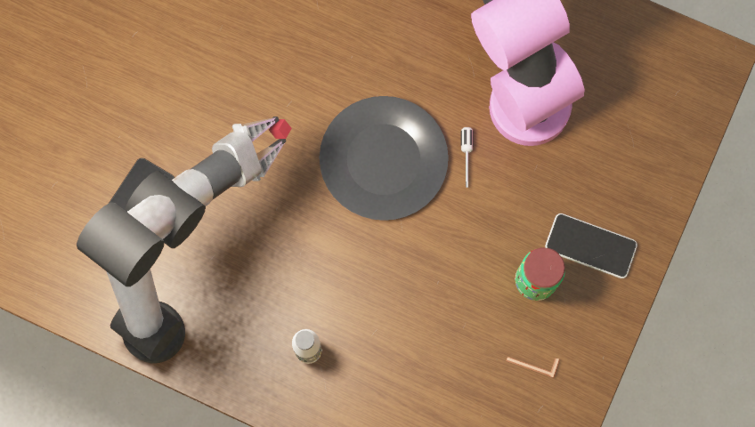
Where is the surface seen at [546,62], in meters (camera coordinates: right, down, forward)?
(0.272, -0.244, 2.189)

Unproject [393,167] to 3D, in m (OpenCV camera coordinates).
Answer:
(0.027, -0.080, 2.354)

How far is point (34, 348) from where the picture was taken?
10.309 feet

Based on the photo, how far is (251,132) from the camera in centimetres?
206.7

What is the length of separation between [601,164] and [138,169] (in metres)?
0.804

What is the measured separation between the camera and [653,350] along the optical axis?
124.01 inches

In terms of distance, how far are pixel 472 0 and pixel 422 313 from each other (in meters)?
0.575

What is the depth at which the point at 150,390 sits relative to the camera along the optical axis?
10.242ft

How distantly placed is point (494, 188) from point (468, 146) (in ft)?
0.280

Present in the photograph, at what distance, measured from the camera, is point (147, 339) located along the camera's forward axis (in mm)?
2154

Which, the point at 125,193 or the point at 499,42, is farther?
the point at 125,193

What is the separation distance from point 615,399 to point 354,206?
3.554 ft

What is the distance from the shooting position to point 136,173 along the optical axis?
2.344 m

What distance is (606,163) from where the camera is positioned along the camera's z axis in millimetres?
2362

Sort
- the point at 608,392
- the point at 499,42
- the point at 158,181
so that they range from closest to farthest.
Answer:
the point at 158,181 → the point at 499,42 → the point at 608,392

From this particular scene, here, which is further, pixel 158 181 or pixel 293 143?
pixel 293 143

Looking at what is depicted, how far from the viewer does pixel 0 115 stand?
2.375m
